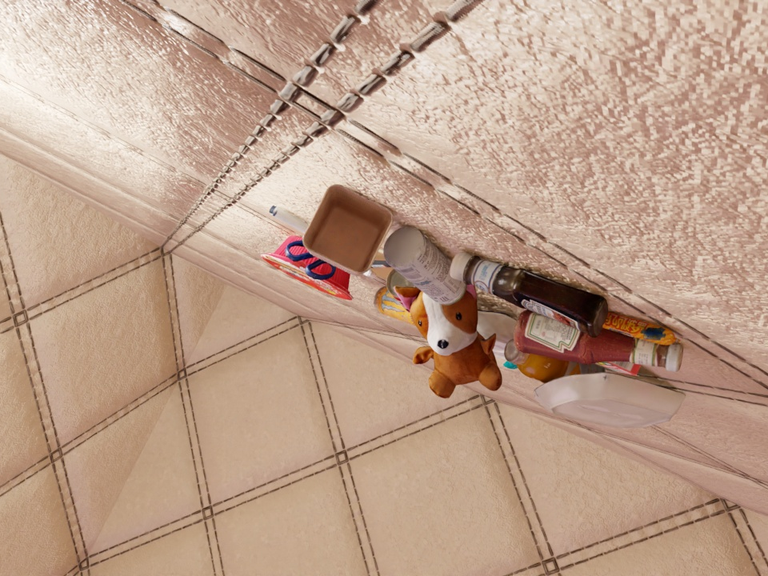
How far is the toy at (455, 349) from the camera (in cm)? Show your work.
Endpoints: (414, 287), (442, 398)
True size ≈ 17.2 cm
Apparent size = sqrt((442 - 414)^2 + (398 - 287)^2) = 114 px
Focal length ≈ 730 px
Depth = focal length * true size / apparent size = 730 * 17.2 / 114 = 110.1 cm
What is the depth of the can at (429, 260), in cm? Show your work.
Endpoints: (389, 234), (461, 297)
True size ≈ 12.7 cm
Apparent size = sqrt((461 - 389)^2 + (297 - 234)^2) = 96 px
Depth = focal length * true size / apparent size = 730 * 12.7 / 96 = 96.6 cm
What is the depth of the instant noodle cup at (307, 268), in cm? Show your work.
Endpoints: (268, 253), (350, 300)
True size ≈ 18.2 cm
Apparent size = sqrt((350 - 268)^2 + (300 - 253)^2) = 95 px
Depth = focal length * true size / apparent size = 730 * 18.2 / 95 = 139.9 cm
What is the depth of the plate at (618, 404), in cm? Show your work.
Endpoints: (535, 390), (677, 412)
True size ≈ 22.9 cm
Apparent size = sqrt((677 - 535)^2 + (412 - 390)^2) = 144 px
Depth = focal length * true size / apparent size = 730 * 22.9 / 144 = 116.1 cm
